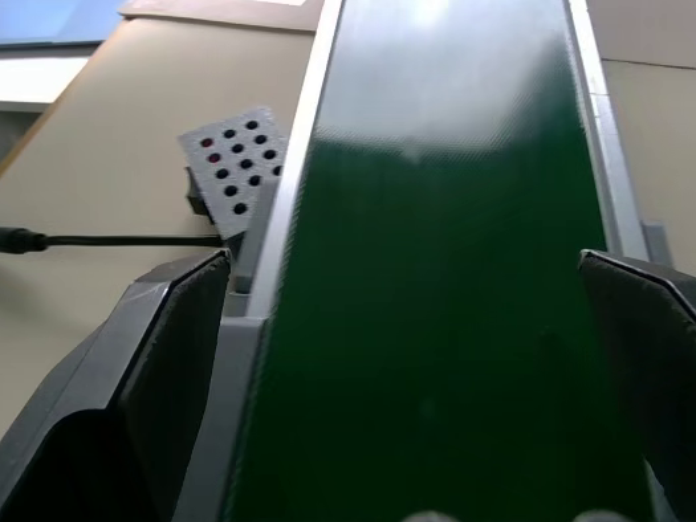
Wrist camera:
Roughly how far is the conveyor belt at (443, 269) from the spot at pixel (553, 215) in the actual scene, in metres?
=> Approximately 0.034 metres
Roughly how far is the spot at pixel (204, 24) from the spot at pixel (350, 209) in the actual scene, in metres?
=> Approximately 0.184 metres
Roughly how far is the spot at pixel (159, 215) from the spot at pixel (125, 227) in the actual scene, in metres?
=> Approximately 0.014 metres
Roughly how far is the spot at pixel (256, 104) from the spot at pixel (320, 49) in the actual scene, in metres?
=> Approximately 0.044 metres
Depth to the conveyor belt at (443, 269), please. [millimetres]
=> Approximately 127 millimetres
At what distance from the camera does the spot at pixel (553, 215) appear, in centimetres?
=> Approximately 13.2 centimetres
